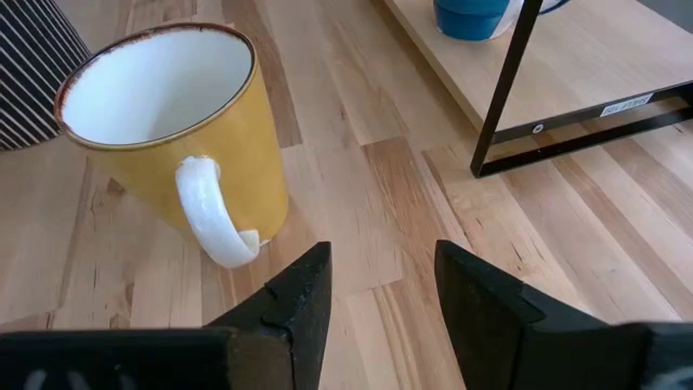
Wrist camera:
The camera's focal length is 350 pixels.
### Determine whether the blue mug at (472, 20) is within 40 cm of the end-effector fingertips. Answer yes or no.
yes

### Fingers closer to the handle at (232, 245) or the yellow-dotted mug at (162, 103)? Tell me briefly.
My pick is the handle.

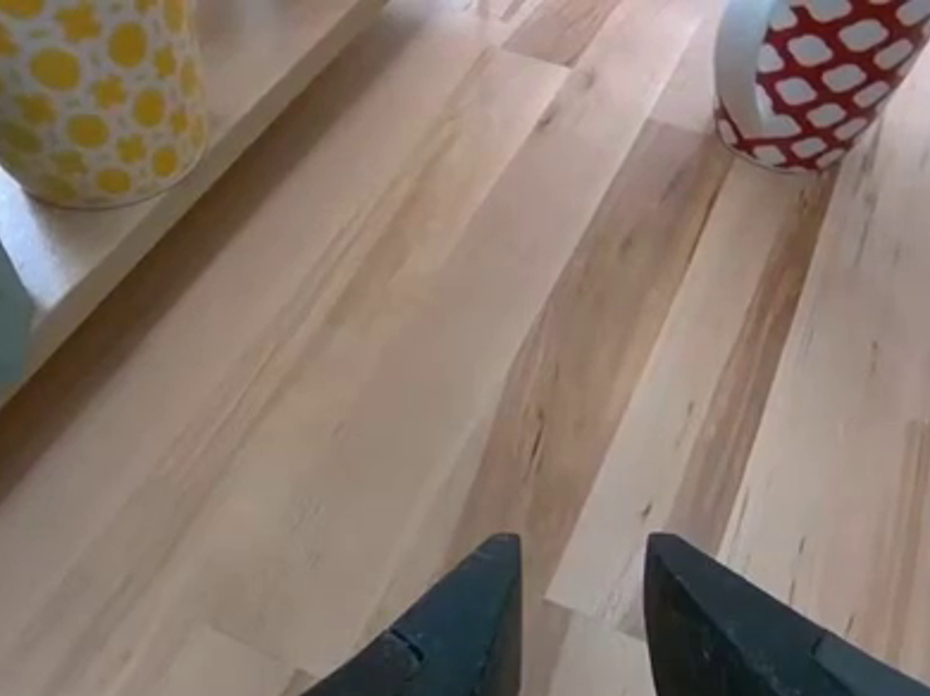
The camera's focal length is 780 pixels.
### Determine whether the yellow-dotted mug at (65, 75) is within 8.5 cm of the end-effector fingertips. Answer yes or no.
no

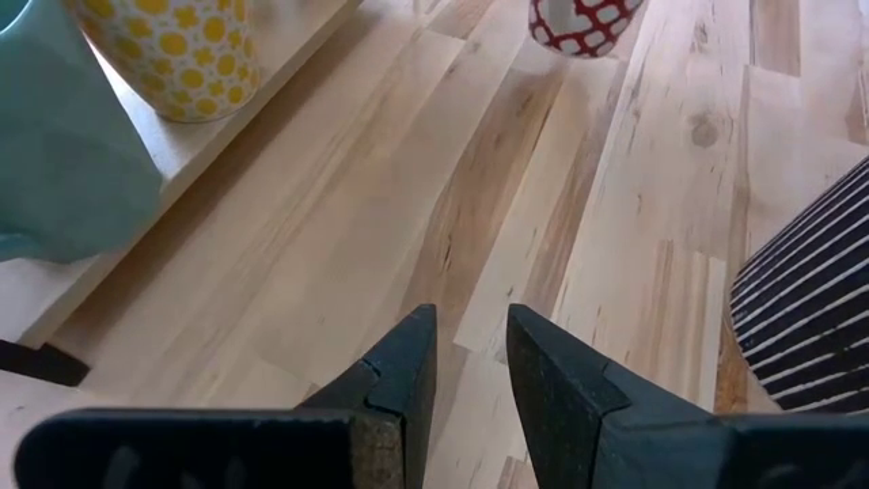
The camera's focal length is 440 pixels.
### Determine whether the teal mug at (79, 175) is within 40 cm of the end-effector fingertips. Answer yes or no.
yes

